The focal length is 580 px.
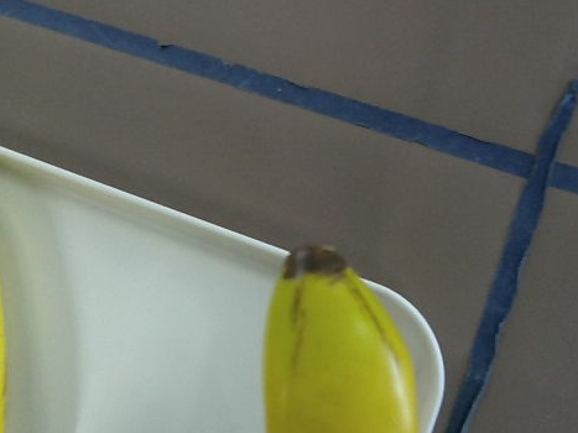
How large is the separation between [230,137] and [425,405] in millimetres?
132

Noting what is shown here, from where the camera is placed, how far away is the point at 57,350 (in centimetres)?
24.6

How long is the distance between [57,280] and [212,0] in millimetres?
138

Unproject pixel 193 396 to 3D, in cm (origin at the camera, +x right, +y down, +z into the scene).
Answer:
(-3.8, 7.3, 23.3)

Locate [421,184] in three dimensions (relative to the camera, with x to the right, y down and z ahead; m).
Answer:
(0.053, -0.013, 0.230)

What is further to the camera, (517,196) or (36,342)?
(36,342)

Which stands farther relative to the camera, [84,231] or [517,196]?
[84,231]

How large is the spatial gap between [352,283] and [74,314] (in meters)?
0.141

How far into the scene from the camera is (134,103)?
0.254 metres

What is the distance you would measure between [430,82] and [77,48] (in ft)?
0.512

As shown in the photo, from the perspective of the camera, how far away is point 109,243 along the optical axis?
0.809ft

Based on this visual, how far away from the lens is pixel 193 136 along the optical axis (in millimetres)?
248

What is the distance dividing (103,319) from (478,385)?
0.154 meters

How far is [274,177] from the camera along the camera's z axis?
9.45 inches

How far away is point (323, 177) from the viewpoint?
0.776 ft

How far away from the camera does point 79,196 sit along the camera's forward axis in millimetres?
251

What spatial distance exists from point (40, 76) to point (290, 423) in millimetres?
199

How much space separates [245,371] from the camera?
0.231 meters

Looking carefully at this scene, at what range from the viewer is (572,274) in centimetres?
21.7

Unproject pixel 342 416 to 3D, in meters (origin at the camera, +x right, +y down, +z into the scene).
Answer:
(0.013, 0.050, 0.142)

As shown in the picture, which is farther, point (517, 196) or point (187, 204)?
point (187, 204)
